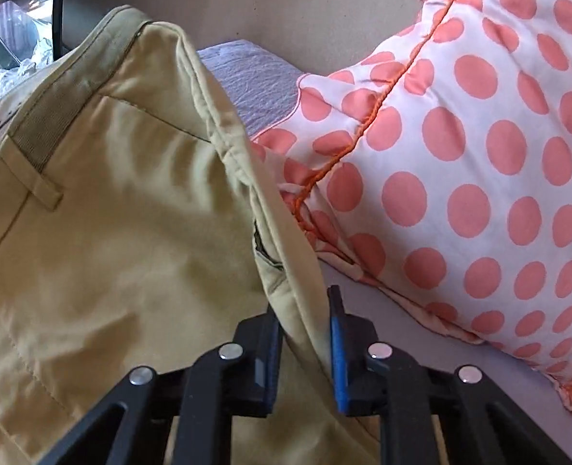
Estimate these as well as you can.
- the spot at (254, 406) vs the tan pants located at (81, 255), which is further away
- When the spot at (254, 406) and the tan pants located at (81, 255) are compared by camera distance, the farther is the tan pants located at (81, 255).
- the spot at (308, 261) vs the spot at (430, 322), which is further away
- When the spot at (308, 261) and the spot at (430, 322) are compared by camera distance, the farther is the spot at (430, 322).
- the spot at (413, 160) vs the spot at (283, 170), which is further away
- When the spot at (413, 160) and the spot at (283, 170) are compared by camera distance, the farther is the spot at (283, 170).
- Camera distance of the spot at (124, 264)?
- The z-distance from the camera to the spot at (124, 264) is 5.2in.
